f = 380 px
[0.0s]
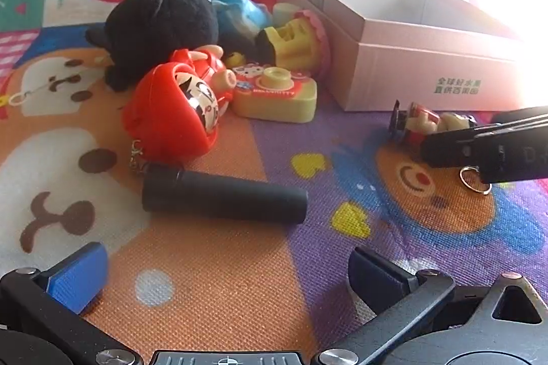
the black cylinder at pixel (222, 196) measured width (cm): 1.9
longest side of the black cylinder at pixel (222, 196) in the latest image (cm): 7.4
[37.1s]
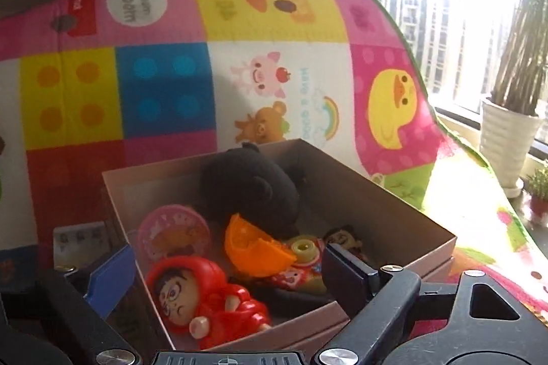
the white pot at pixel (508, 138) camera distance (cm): 125.3
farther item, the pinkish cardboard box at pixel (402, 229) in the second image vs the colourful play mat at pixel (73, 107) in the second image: colourful play mat
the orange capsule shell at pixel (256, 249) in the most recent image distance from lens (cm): 24.7
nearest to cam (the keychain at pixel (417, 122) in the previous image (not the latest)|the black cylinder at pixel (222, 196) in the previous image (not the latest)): black cylinder
